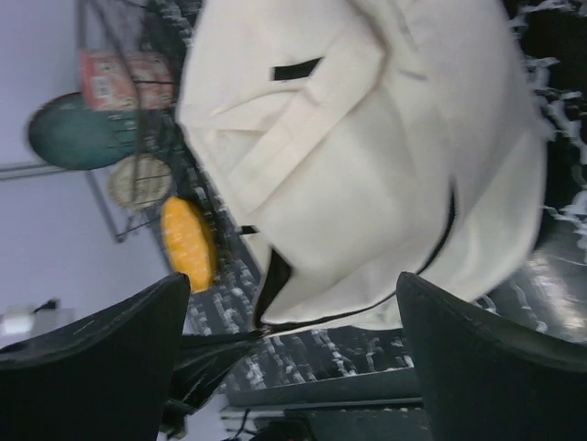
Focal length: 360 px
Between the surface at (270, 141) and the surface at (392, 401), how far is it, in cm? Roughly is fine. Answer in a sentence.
The segment joining the surface at (392, 401) and the surface at (270, 141) has a length of 32 cm.
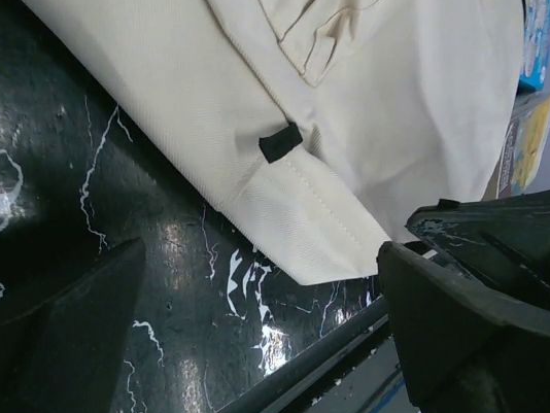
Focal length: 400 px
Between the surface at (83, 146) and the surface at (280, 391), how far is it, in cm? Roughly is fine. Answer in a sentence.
The segment joining the surface at (280, 391) and the surface at (83, 146) has a length of 19 cm.
